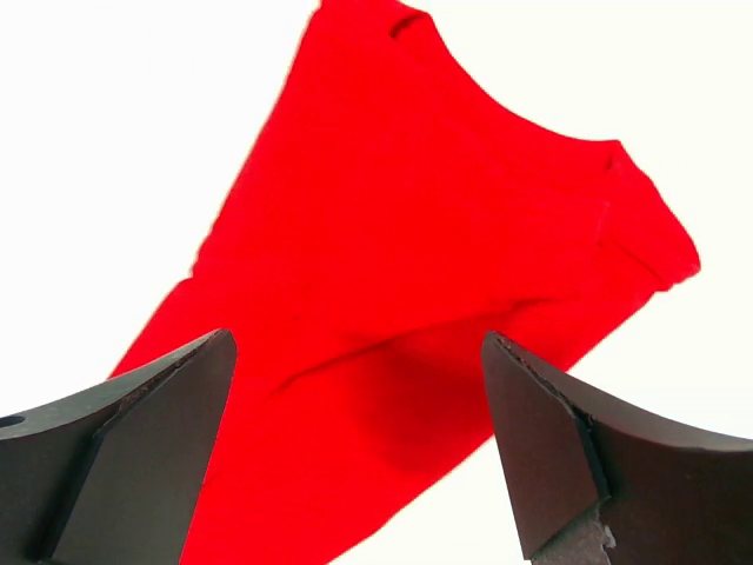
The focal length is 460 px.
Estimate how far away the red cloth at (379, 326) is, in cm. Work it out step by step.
Physical size ≈ 21.6 cm
Opposite edges: (246, 162), (476, 446)
Size in the image = √((476 − 246)² + (446 − 162)²) = 365 px
Depth = focal length × physical size / size in the image = 460 × 21.6 / 365 = 27.2 cm
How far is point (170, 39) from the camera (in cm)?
30.2
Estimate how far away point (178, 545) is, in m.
0.109
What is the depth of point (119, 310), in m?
0.326
